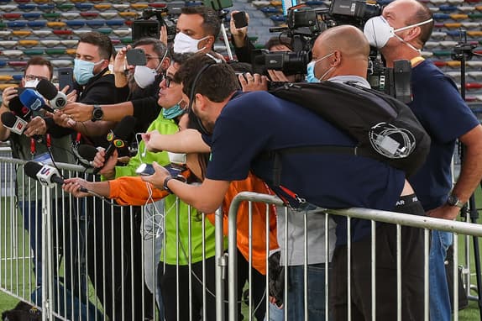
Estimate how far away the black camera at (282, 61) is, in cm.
357.0
